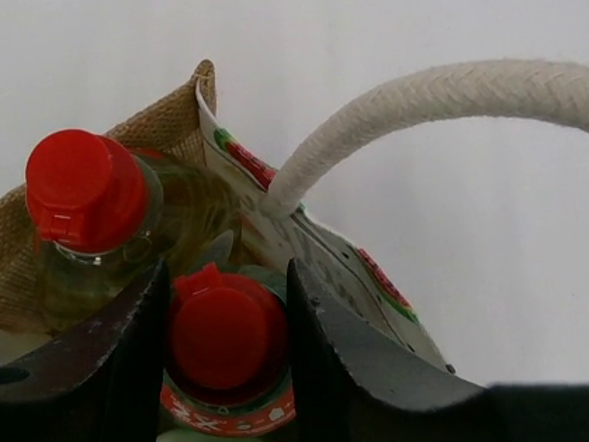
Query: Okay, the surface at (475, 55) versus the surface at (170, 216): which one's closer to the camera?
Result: the surface at (170, 216)
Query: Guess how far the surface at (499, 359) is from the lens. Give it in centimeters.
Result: 32.0 centimetres
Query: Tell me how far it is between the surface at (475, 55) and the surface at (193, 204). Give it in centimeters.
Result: 26.6 centimetres
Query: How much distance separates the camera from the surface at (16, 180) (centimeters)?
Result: 32.6 centimetres
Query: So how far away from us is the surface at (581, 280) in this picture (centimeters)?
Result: 33.5 centimetres
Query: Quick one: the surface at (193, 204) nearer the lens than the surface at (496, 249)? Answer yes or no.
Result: yes
